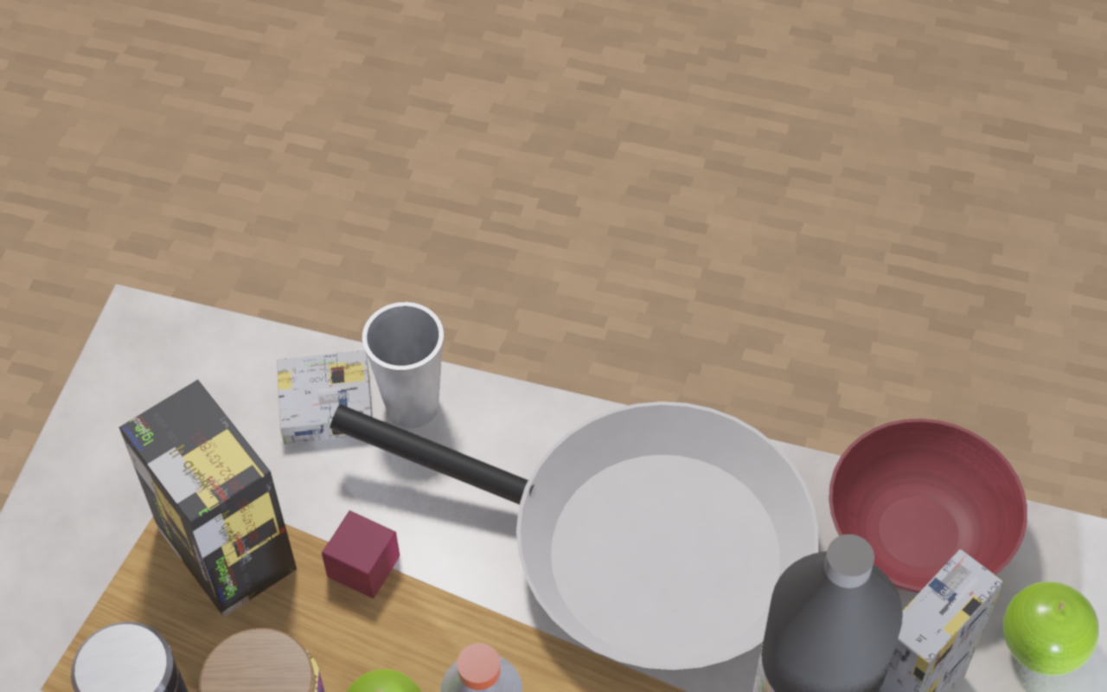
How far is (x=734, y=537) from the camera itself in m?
1.566

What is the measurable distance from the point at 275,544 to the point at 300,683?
0.163 meters

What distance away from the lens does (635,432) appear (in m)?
1.598

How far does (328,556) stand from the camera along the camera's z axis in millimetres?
1517

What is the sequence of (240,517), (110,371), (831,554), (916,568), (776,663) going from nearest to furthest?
1. (831,554)
2. (776,663)
3. (240,517)
4. (916,568)
5. (110,371)

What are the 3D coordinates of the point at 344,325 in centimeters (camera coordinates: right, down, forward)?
(-29.8, -2.9, 273.5)

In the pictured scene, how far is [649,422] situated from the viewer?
159.5 cm

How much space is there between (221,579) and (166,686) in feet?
0.398

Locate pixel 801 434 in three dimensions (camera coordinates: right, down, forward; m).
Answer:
(0.340, 0.122, 2.627)

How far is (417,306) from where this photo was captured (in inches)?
61.81

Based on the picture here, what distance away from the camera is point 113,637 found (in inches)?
55.35

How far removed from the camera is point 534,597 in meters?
1.542

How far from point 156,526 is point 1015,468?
1.393 metres

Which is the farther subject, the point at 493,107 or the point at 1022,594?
the point at 493,107

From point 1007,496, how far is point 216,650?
25.14 inches

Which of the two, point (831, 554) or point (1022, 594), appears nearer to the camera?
point (831, 554)

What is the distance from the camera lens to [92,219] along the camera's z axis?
2.846 metres
